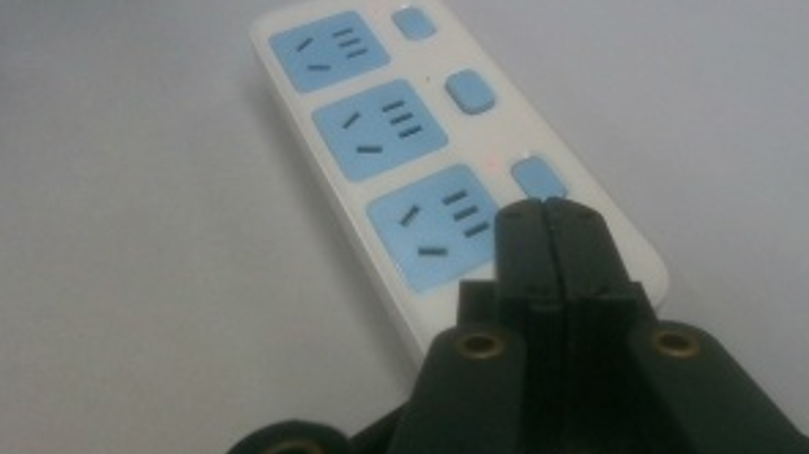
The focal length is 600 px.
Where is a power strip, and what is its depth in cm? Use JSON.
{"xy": [433, 146], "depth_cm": 18.6}
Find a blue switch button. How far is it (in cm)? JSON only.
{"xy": [534, 173], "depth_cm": 18.2}
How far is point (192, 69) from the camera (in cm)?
24.2
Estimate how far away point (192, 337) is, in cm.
17.9
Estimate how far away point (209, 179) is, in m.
0.212
